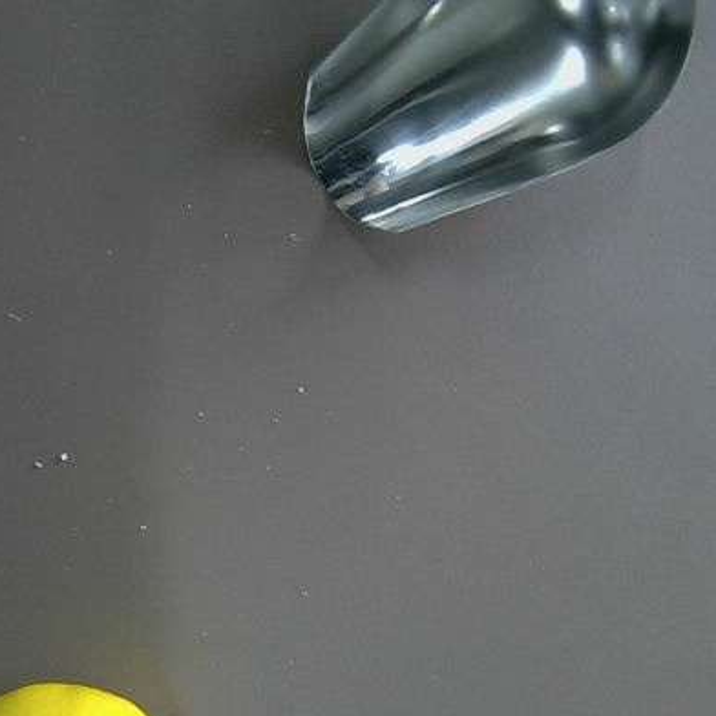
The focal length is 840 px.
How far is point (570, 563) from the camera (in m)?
0.37
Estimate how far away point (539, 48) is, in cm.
31.7
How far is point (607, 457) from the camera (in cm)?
36.4
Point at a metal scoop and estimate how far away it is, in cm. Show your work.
Position in the image: (495, 99)
Edges: (304, 115), (652, 115)
Size in pixels = 652 − 304 = 348 px
True size ≈ 13.2 cm
Depth = focal length × true size ÷ size in pixels = 840 × 13.2 ÷ 348 = 31.9 cm
